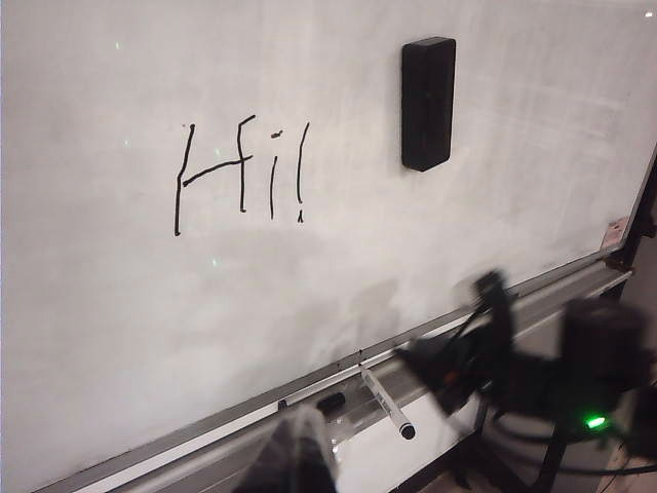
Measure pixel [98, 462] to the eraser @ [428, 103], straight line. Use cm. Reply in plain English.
Estimated: 44.6 centimetres.
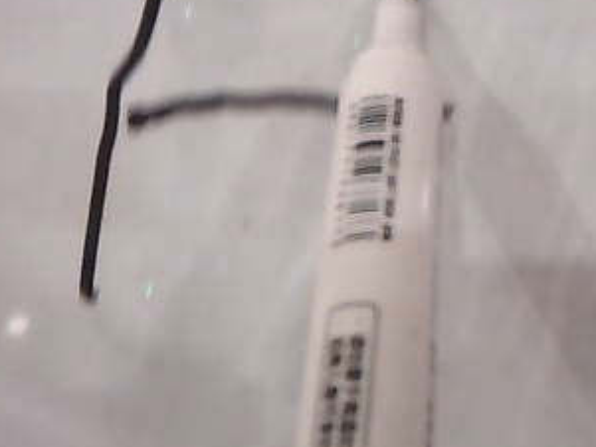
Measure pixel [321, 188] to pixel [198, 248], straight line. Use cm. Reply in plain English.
Estimated: 3.0 centimetres.
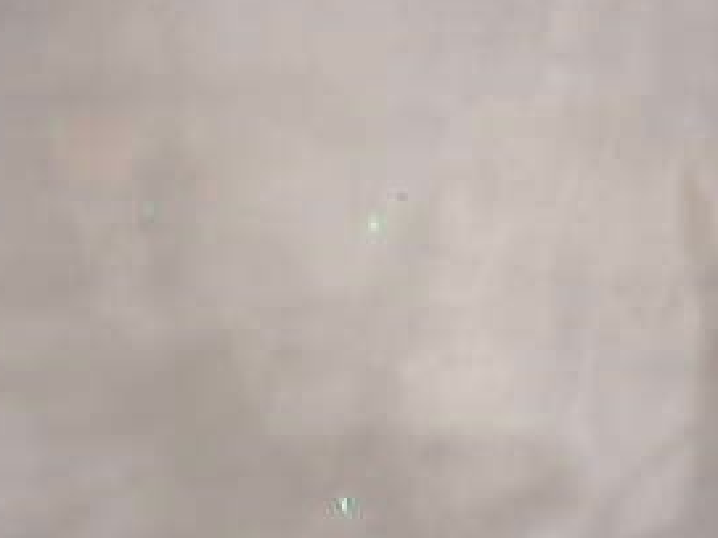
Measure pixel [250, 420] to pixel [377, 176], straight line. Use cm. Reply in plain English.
Estimated: 8.7 centimetres.
